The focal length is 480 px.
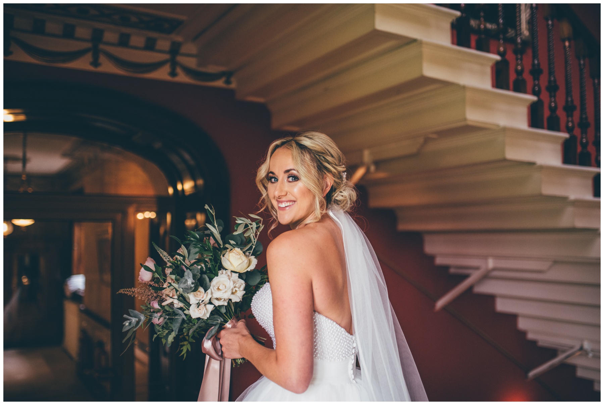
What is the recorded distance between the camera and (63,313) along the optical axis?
3719mm

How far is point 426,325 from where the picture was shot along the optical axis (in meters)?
4.44

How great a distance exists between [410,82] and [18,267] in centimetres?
305

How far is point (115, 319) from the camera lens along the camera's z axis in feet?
12.3

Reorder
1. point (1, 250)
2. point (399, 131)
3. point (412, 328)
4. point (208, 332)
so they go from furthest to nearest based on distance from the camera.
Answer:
point (412, 328)
point (399, 131)
point (1, 250)
point (208, 332)

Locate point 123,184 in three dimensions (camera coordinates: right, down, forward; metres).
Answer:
(-1.39, -0.14, 3.75)

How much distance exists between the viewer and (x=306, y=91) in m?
3.19

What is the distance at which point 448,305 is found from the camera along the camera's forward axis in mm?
4551

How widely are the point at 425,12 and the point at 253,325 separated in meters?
2.43

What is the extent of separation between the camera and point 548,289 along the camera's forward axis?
3930 mm

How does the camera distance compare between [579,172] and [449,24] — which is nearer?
[449,24]

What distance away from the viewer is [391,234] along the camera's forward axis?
14.4 ft

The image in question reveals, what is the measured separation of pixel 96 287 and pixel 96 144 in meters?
1.12

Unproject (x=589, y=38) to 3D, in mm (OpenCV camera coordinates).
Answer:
(1840, -1051, 3076)

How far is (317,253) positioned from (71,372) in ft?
10.2

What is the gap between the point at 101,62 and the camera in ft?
10.7

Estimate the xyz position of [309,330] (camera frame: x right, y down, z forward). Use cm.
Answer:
(2, 39, 146)

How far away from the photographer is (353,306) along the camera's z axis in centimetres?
168

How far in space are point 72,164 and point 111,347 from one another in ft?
4.73

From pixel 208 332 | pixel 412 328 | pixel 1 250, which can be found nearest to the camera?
pixel 208 332

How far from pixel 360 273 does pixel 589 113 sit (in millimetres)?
4307
